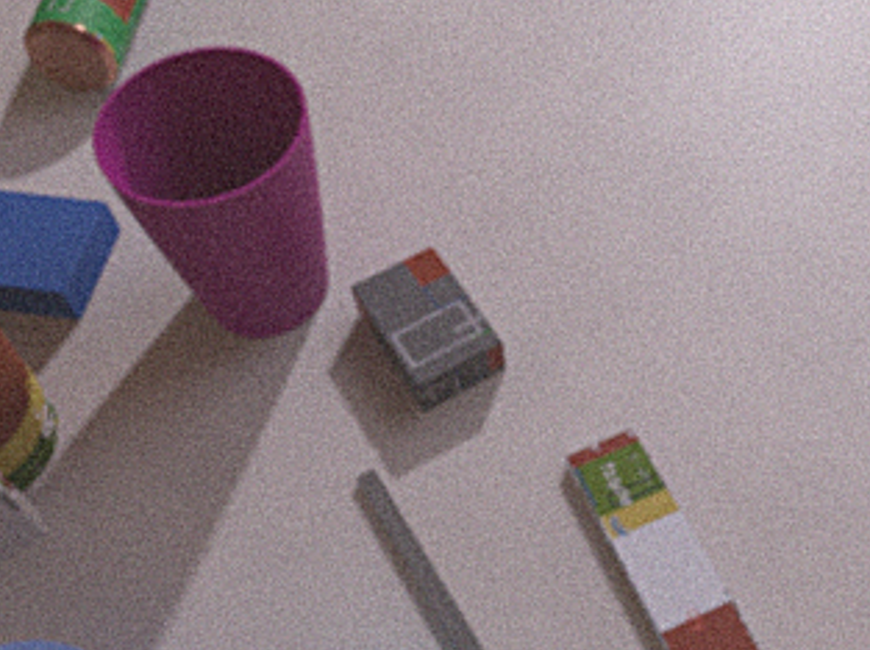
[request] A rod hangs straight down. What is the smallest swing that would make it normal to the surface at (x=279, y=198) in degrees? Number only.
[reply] 85
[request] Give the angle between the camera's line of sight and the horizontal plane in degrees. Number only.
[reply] 55
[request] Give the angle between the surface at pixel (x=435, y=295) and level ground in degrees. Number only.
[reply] 0
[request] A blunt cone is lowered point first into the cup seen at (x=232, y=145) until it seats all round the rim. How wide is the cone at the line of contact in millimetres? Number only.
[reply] 89
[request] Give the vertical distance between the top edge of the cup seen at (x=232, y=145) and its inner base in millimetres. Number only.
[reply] 115
